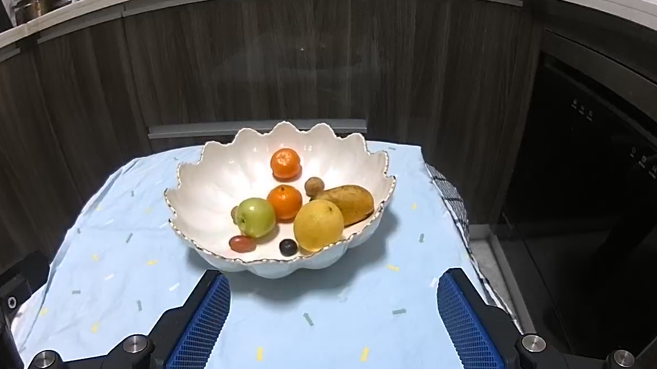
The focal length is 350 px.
will need to grip the green apple, how wide is it
approximately 47 millimeters
What is the distance between the camera and the green apple?
approximately 389 millimeters
camera to the white scalloped bowl distance pls
approximately 500 millimeters
Estimate the distance that separates the green apple seen at x=254, y=216 and the white scalloped bowl seen at x=233, y=173.
approximately 137 millimeters
